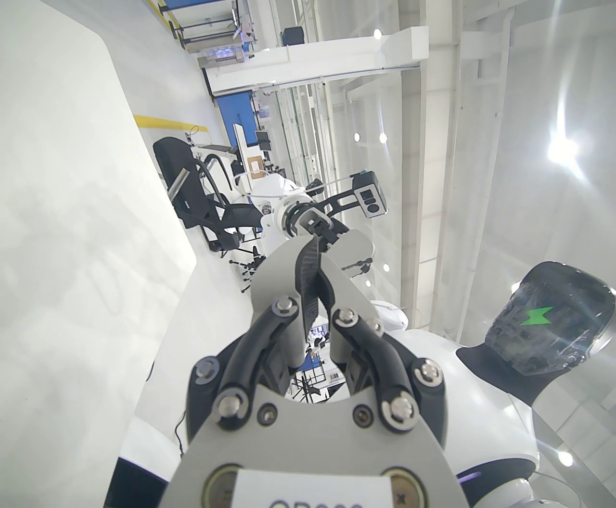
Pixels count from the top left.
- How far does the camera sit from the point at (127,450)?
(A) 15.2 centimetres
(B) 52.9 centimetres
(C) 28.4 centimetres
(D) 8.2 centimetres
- B
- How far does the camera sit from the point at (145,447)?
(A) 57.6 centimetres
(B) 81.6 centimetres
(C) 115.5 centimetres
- A
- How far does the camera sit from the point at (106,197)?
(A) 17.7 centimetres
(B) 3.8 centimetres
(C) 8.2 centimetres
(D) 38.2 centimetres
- D
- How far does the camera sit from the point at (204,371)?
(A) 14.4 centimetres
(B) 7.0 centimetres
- B
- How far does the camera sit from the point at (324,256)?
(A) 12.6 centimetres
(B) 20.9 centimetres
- A
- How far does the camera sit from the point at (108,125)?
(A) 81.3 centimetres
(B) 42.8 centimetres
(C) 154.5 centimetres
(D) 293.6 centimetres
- B
